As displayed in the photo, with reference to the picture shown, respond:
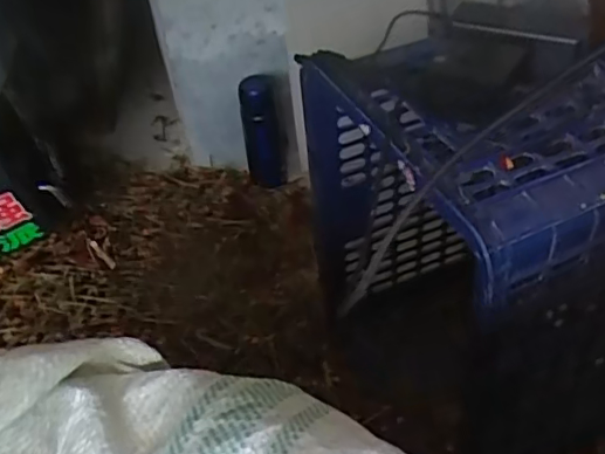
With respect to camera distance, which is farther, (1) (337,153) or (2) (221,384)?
(1) (337,153)

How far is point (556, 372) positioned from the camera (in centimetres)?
70.6

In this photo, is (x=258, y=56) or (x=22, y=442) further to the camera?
(x=258, y=56)

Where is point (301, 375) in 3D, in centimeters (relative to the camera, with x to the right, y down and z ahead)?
(-0.2, 20.8, 93.1)

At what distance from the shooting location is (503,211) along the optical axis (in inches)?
21.57

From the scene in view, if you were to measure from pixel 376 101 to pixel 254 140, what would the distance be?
56.3 cm

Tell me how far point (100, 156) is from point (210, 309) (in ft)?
1.514

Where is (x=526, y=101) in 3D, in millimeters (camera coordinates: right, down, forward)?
(217, -122, 647)

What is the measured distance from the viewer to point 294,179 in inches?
52.38

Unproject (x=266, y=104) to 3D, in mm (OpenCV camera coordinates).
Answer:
(-66, -221, 1195)

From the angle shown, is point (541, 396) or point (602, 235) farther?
point (541, 396)

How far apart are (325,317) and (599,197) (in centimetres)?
54.5

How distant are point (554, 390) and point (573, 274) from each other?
196 mm

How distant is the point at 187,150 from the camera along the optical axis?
1.362 metres

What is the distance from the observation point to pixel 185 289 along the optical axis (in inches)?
44.26

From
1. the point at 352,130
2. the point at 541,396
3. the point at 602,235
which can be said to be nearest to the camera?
the point at 602,235

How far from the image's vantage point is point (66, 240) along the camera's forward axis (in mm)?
1176

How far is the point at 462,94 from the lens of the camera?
636 millimetres

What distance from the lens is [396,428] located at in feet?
2.870

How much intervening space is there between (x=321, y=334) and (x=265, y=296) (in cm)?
12.6

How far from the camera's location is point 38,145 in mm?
1130

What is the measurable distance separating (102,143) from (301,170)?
423 millimetres

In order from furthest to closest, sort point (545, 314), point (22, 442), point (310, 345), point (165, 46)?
point (165, 46)
point (310, 345)
point (545, 314)
point (22, 442)
